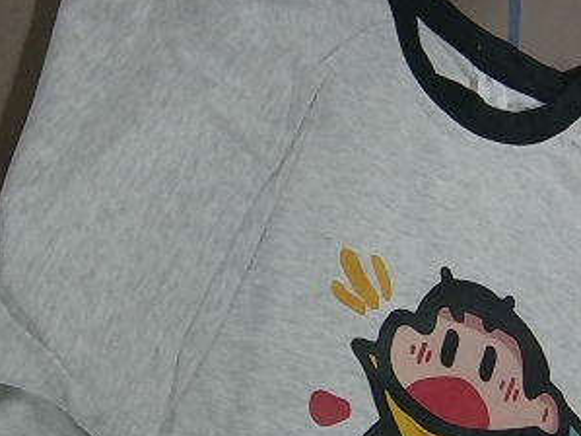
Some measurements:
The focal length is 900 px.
What distance separates the spot at pixel <109, 322> from the camera? Use centimetres.
34.5 cm
Which is closest to the camera between the spot at pixel <20, 236> and the spot at pixel <521, 174>?
the spot at pixel <20, 236>
What's the range from the camera to the spot at pixel <261, 26>? Use centimetres.
43.8 cm
